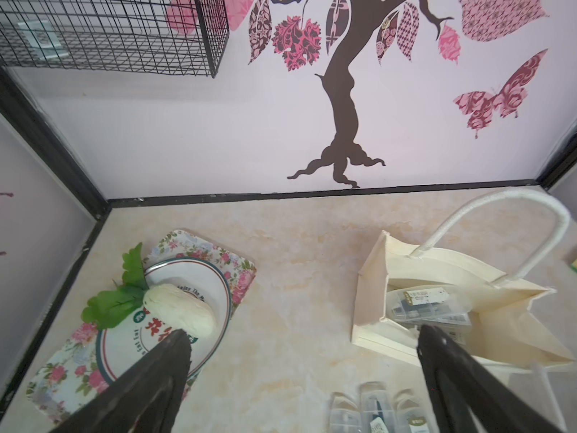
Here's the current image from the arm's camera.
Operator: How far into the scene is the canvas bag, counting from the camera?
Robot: The depth of the canvas bag is 33.2 centimetres.
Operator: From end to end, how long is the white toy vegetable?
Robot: The estimate for the length of the white toy vegetable is 12.5 centimetres.
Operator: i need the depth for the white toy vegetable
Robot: Along the camera's viewing axis, the white toy vegetable is 36.8 centimetres out.
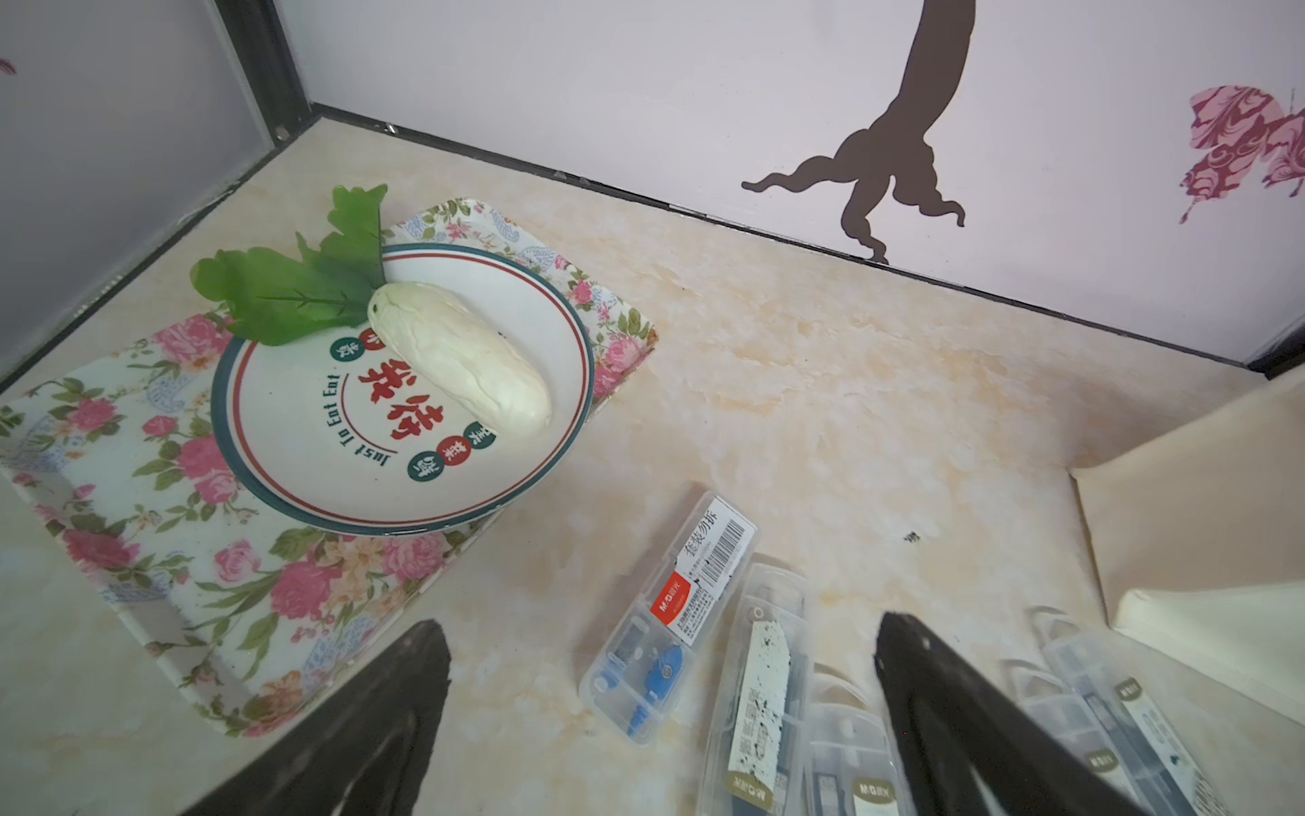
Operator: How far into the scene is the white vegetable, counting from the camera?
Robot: The depth of the white vegetable is 25.3 centimetres.
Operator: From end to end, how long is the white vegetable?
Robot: The estimate for the length of the white vegetable is 12.4 centimetres.
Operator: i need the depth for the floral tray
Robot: Along the camera's viewing axis, the floral tray is 20.9 centimetres out.
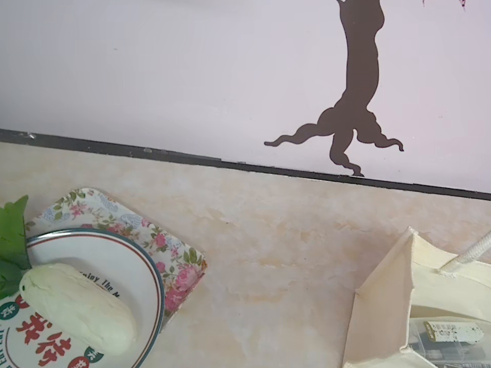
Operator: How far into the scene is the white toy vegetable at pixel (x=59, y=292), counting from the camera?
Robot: The depth of the white toy vegetable at pixel (x=59, y=292) is 32.7 centimetres.
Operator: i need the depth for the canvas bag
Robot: Along the camera's viewing axis, the canvas bag is 37.6 centimetres out.
